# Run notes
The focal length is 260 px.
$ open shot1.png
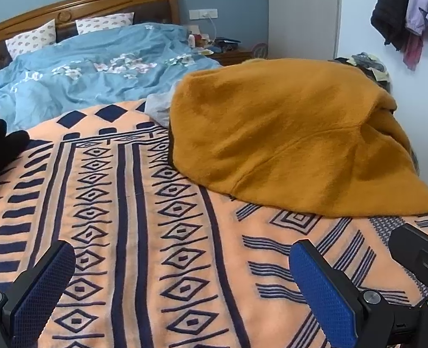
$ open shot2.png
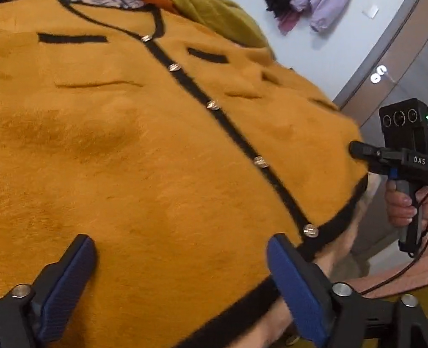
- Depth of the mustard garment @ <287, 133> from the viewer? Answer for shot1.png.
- The estimated depth of the mustard garment @ <287, 133> from the camera is 31.9 cm.
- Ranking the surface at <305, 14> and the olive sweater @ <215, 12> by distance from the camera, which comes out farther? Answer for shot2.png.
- Depth comparison of the surface at <305, 14> and the olive sweater @ <215, 12>: the farther is the surface at <305, 14>.
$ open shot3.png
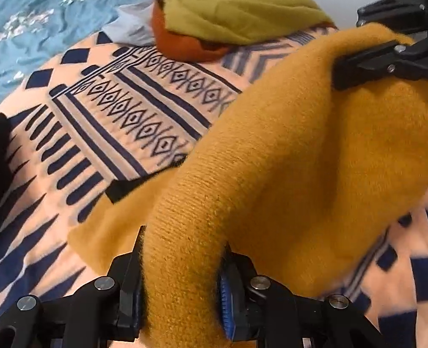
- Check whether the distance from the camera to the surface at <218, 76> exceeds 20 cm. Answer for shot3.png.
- yes
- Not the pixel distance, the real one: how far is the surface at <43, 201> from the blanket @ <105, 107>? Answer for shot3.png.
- Measured in 3D, the distance from the surface at <43, 201> to the blanket @ <105, 107> is 16.0 cm.
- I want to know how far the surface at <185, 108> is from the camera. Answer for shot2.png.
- The distance from the camera to the surface at <185, 108> is 22.0 cm.
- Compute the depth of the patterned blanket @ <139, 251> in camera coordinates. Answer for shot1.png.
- The depth of the patterned blanket @ <139, 251> is 24.0 cm.
